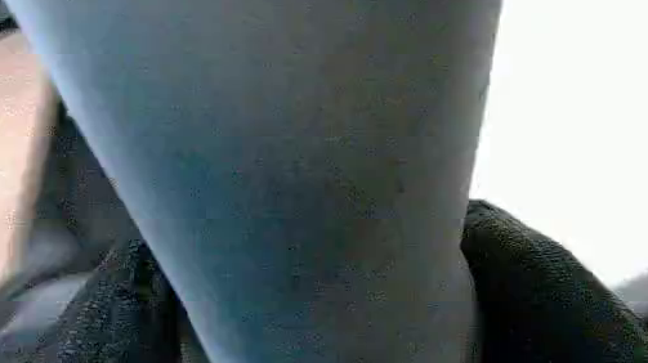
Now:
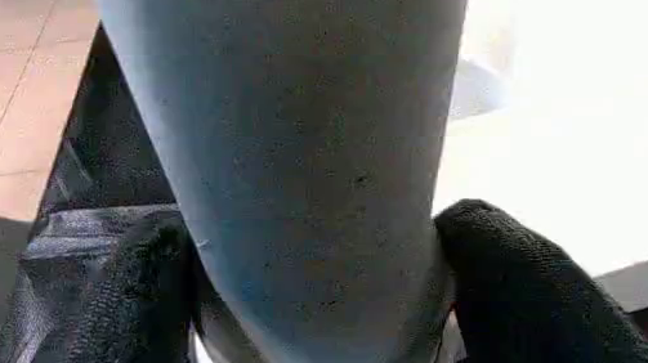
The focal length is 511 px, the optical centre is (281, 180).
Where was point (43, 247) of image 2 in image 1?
[25, 322]
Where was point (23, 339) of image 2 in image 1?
out of view
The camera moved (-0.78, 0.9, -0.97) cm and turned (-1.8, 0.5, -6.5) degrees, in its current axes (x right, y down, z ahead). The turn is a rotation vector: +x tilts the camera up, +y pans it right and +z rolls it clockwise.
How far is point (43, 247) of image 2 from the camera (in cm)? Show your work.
In image 1: (25, 322)
Lens distortion: small
Without the rotation = (25, 322) rotated by (1.8, -0.5, 6.5) degrees = (8, 276)
Parallax in x = 8 - 43 = -35 px
Pixels from centre = 8 - 281 = -273 px
Depth = (focal length * move right - pixels from centre * move ahead) / parallax = (511 * (-0.78) - (-273) * (-0.97)) / (-35) = (-398.58 - 264.81) / (-35) = -663.39 / (-35) = 19.0 cm
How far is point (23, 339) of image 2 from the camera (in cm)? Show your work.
In image 1: out of view, so can't triangulate
Depth: about 16.7 cm
